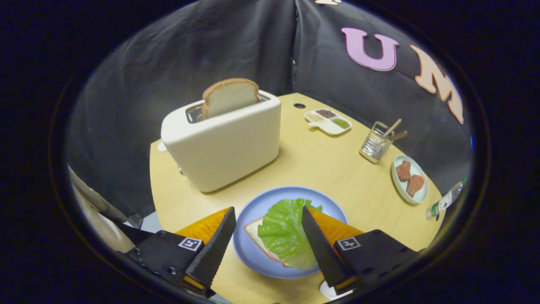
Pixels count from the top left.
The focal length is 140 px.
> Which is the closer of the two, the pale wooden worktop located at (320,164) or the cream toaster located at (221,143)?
The cream toaster.
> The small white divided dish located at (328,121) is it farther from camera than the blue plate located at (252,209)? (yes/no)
Yes.
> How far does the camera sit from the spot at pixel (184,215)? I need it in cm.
22.3 cm.
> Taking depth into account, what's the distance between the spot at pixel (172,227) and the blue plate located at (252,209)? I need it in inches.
7.6 in.
